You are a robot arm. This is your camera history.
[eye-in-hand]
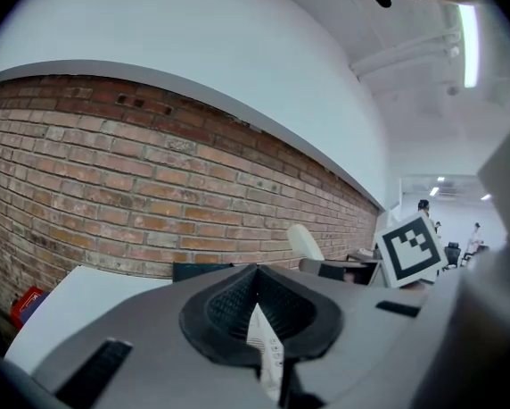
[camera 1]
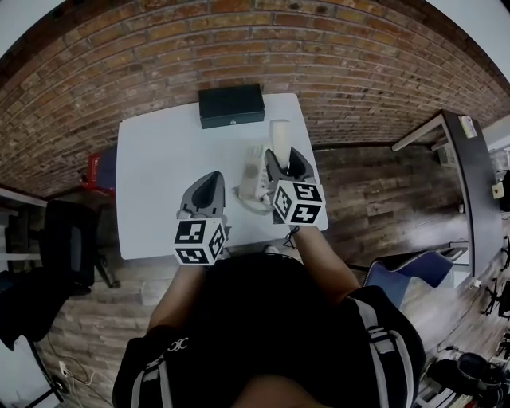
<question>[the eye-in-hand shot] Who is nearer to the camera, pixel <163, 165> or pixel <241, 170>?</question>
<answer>pixel <163, 165></answer>
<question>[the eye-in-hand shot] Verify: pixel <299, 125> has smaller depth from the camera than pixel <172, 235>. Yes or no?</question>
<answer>no</answer>
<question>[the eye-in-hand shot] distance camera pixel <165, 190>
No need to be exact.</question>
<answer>approx. 430 millimeters</answer>
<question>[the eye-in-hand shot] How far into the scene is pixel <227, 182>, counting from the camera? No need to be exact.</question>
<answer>approx. 545 millimeters</answer>
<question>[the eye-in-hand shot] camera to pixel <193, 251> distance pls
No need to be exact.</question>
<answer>approx. 502 millimeters</answer>
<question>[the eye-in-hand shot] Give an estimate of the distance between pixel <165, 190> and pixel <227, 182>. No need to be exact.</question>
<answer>approx. 238 millimeters</answer>
